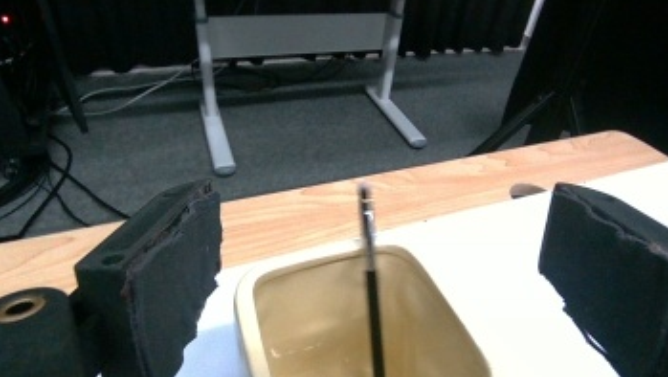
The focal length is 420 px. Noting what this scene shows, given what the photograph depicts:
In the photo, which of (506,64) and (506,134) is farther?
(506,64)

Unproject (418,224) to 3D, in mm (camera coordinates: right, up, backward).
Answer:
(73, -32, -360)

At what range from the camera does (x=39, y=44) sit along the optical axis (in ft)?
4.598

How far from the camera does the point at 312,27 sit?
1.559 metres

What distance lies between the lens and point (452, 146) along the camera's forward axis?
5.328ft

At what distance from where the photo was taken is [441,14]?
7.083ft

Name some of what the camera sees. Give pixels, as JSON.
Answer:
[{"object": "thin black stick", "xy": [372, 297]}, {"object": "cup", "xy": [267, 339]}]

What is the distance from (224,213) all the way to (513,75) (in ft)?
7.316

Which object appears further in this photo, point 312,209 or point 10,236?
point 10,236

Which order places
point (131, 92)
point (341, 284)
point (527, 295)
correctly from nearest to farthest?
point (341, 284)
point (527, 295)
point (131, 92)

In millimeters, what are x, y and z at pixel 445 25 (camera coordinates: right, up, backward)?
(597, 872, -2216)

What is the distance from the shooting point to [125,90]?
5.846ft

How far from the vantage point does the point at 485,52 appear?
8.061 feet

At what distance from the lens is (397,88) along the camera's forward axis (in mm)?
1980

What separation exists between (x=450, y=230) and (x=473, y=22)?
87.76 inches

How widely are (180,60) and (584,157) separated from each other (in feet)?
6.116

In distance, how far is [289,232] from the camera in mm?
369

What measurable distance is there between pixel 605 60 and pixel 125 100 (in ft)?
5.825
